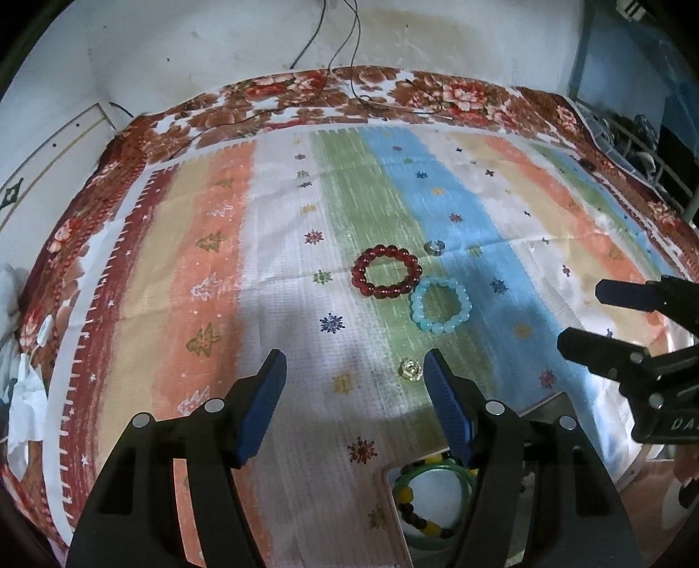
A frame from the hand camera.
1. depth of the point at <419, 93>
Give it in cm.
68.3 cm
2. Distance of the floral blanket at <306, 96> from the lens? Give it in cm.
65.6 cm
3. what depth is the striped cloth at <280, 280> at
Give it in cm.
27.7 cm
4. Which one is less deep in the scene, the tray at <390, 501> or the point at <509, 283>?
The tray at <390, 501>
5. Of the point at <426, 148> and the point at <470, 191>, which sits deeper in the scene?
The point at <426, 148>
